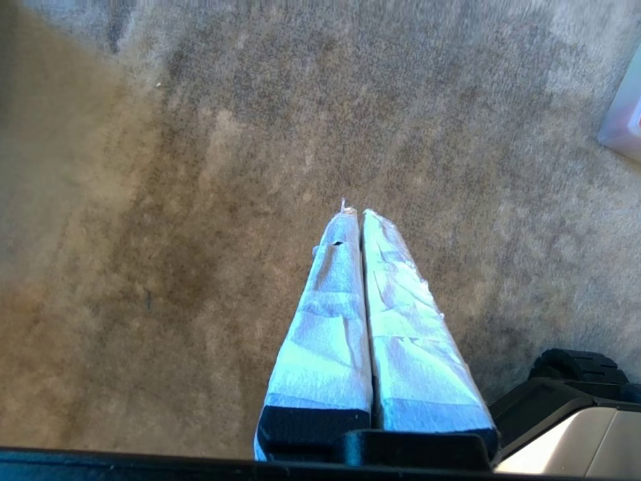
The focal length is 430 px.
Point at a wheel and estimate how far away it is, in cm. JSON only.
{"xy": [561, 365], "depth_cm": 53.0}
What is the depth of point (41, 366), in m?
0.574
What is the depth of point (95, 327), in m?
0.574
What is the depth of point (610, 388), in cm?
41.4
